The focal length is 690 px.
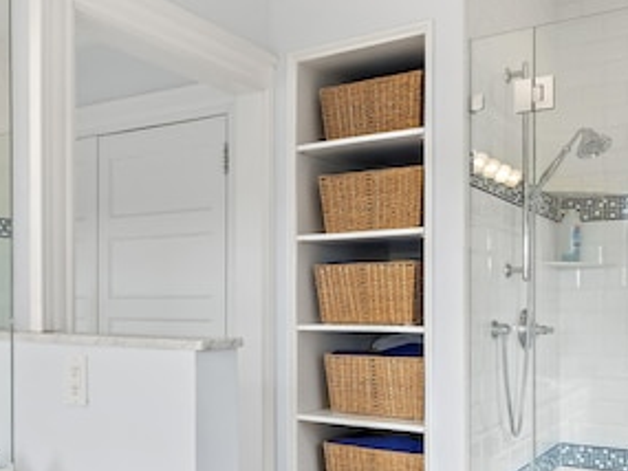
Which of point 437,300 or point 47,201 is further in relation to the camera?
point 437,300

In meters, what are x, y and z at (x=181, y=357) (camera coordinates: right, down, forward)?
(-0.26, 0.24, 1.35)

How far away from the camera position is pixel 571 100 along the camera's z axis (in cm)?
239

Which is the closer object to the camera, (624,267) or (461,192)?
(461,192)

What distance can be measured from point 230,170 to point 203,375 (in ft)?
5.14

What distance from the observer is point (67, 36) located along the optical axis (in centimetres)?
188

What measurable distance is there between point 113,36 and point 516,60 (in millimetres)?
1264

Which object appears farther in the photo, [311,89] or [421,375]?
[311,89]

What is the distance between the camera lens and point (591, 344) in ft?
8.25

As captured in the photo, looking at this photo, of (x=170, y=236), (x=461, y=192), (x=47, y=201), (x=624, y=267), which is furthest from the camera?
(x=170, y=236)

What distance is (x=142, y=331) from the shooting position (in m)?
3.06

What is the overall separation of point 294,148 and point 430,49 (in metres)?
0.58

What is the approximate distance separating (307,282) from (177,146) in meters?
0.93

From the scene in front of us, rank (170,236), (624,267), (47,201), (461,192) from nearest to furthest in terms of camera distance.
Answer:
(47,201)
(461,192)
(624,267)
(170,236)

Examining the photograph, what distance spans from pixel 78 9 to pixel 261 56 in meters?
0.73

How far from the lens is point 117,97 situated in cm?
326

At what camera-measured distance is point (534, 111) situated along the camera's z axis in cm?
237

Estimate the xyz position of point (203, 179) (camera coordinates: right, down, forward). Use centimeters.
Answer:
(-44, -22, 293)

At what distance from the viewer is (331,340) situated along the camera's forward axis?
260 cm

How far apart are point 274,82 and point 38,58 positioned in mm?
943

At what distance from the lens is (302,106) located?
8.39ft

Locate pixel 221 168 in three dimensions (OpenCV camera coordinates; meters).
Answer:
(-0.36, -0.26, 2.88)

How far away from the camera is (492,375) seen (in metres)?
2.22
